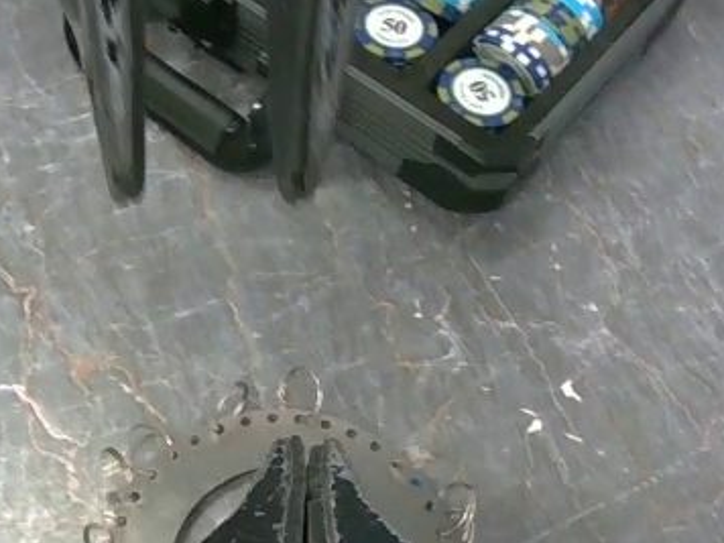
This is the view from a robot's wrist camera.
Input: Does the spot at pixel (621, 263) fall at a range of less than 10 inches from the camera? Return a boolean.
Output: false
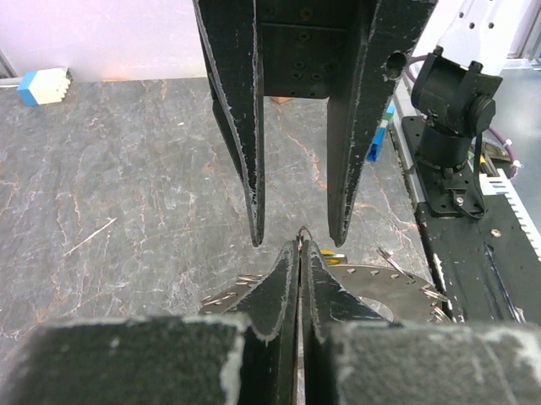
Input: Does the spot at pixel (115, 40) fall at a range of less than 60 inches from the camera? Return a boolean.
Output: true
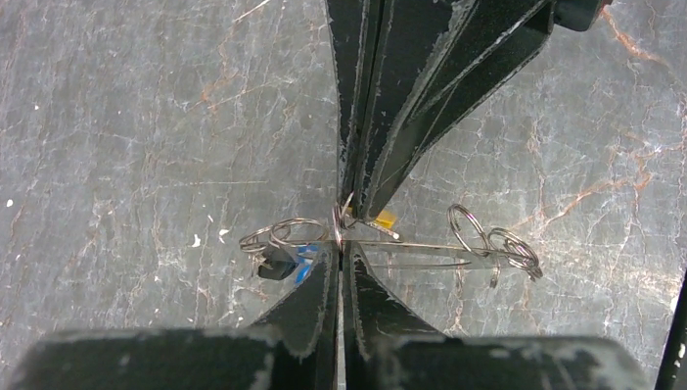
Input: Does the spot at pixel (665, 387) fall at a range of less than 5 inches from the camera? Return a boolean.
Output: false
